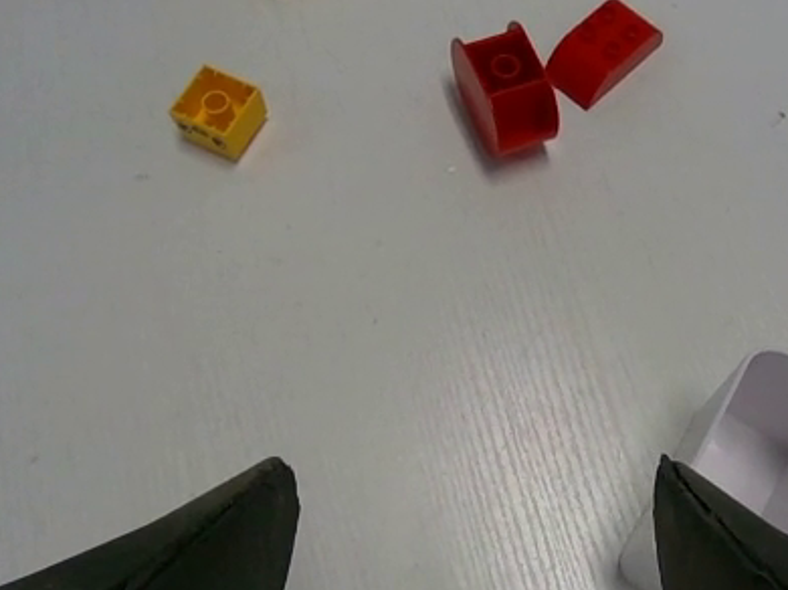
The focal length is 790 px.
Give your best guess for how wide the yellow brick at (221, 112) is.
Answer:
3.8 centimeters
What's the z-distance of the yellow brick at (221, 112) from the camera?
Answer:
37.7 centimeters
